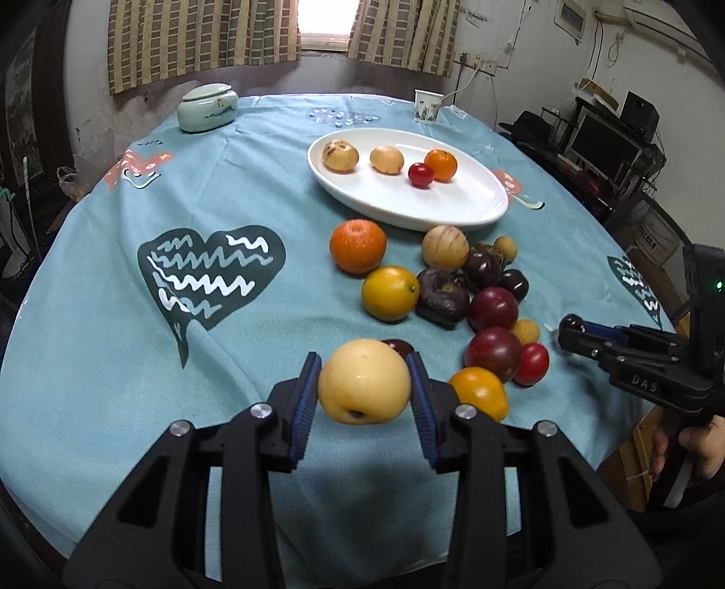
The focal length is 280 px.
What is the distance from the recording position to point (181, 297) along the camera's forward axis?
18.5cm

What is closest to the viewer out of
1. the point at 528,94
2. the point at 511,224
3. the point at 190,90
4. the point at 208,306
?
the point at 208,306

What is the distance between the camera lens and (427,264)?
9.74 inches

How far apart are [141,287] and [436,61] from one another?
1273mm

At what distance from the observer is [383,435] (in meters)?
0.144

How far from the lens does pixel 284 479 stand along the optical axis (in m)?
0.117

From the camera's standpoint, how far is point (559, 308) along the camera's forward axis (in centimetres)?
23.6

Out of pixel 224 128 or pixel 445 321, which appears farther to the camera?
pixel 224 128

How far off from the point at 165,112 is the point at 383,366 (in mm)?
1429

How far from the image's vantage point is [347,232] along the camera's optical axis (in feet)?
0.703

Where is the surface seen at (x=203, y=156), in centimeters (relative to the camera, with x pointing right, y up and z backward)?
(-24.5, 20.3, -34.6)

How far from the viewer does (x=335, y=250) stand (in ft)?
0.709

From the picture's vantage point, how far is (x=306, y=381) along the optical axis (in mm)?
97

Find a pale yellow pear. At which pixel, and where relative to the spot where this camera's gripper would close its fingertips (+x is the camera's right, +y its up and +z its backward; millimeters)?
(363,388), offset (1, -3, 30)

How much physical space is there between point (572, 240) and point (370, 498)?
0.424m

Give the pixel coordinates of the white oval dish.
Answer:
[476, 213]

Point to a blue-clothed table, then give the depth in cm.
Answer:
[136, 363], 14.4 cm

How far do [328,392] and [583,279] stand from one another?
1.132 feet

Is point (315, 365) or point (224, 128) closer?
point (315, 365)

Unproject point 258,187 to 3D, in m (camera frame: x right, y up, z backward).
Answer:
(-0.123, 0.119, -0.300)
